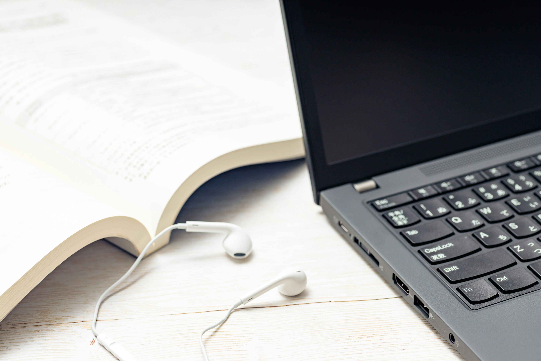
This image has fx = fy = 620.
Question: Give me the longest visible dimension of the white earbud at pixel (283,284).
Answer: The physical length of the white earbud at pixel (283,284) comes to roughly 3.4 centimetres.

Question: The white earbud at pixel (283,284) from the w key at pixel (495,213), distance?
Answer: A string stretched from the white earbud at pixel (283,284) to the w key at pixel (495,213) would measure 11.8 centimetres.

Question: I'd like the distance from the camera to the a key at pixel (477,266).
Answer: From where the picture was taken, the a key at pixel (477,266) is about 29.7 centimetres away.

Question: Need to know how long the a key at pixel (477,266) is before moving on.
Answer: At its longest, the a key at pixel (477,266) measures roughly 3.5 centimetres.

